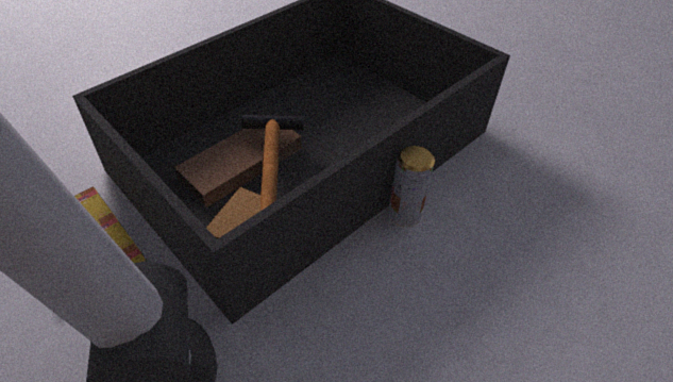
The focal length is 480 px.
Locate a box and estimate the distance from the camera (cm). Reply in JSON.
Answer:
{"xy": [231, 163], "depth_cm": 83.0}

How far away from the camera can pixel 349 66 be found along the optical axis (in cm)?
109.6

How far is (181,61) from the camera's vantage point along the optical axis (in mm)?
823

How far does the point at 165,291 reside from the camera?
521 mm

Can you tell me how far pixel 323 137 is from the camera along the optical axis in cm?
92.9

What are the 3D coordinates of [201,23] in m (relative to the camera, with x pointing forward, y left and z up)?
(1.220, 0.351, 0.435)

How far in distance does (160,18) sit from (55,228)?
3.403 ft

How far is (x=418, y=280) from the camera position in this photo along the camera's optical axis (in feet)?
2.39

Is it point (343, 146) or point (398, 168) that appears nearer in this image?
point (398, 168)

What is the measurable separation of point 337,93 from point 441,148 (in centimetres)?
28.6

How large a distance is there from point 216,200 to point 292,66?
382 millimetres

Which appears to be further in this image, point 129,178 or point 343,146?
point 343,146

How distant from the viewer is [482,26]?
123.6 cm

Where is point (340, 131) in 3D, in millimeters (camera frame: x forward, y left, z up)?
(943, -8, 117)

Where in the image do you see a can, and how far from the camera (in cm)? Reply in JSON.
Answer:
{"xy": [410, 185], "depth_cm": 71.9}

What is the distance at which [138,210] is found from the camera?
0.79 m

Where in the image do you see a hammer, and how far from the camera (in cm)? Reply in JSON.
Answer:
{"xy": [271, 147], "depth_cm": 81.2}

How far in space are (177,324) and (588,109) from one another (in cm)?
89.9

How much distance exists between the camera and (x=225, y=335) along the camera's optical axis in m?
0.66
